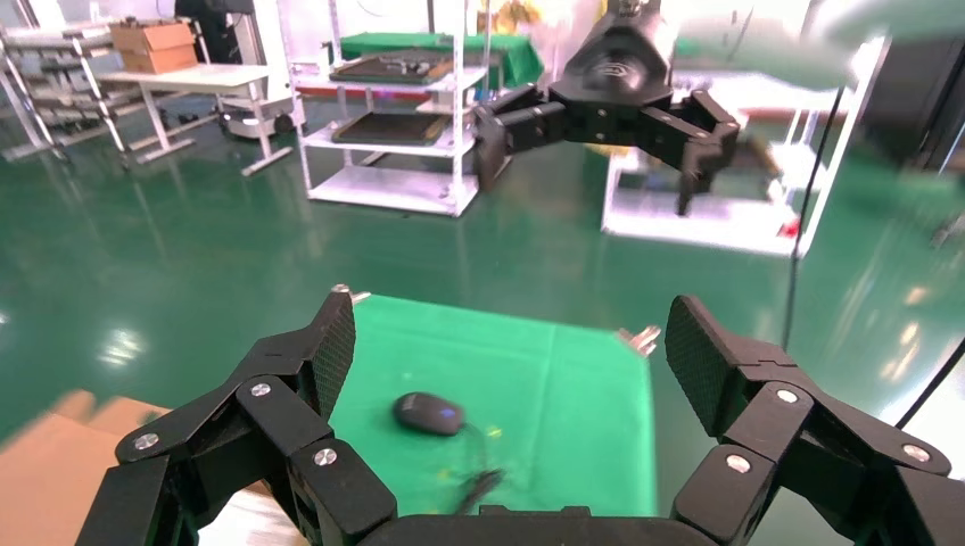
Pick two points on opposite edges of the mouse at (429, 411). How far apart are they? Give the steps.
Physical size ≈ 5.2 cm
Edge pixels: (423, 432), (434, 395)
Size in the image = √((434 - 423)² + (432 - 395)²) = 39 px
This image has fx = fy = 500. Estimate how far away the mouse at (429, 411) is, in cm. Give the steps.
Distance = focal length · physical size / size in the image = 500 · 5.2 / 39 = 66.7 cm
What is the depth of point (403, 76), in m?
2.229
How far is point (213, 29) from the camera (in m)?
3.436
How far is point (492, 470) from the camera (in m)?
0.625
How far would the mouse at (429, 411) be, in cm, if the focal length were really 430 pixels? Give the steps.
Distance = focal length · physical size / size in the image = 430 · 5.2 / 39 = 57.3 cm
